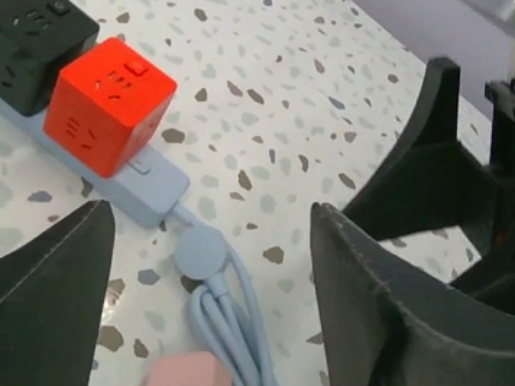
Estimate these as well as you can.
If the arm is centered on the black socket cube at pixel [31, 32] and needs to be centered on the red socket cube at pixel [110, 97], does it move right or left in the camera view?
right
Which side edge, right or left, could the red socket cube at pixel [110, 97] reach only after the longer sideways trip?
right
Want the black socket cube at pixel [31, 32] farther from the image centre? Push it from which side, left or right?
right
